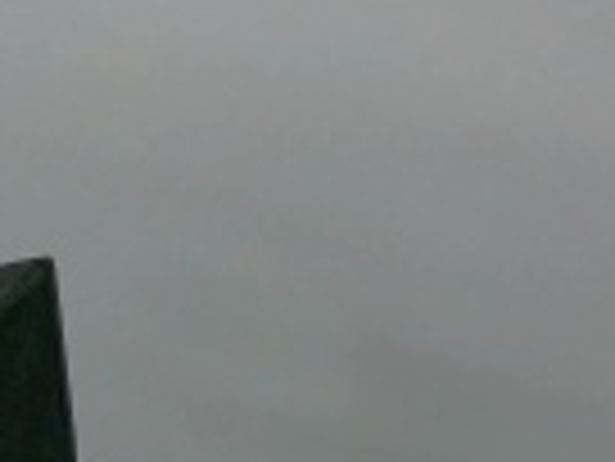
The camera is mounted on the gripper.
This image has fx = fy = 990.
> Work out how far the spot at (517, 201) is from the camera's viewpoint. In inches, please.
Estimated at 7.0 inches.
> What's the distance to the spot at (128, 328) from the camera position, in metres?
About 0.161 metres from the camera.
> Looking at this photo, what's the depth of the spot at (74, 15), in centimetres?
Close to 19.9 centimetres.
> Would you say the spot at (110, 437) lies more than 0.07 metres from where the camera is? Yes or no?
Yes.
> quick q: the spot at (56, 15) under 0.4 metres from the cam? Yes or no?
Yes.
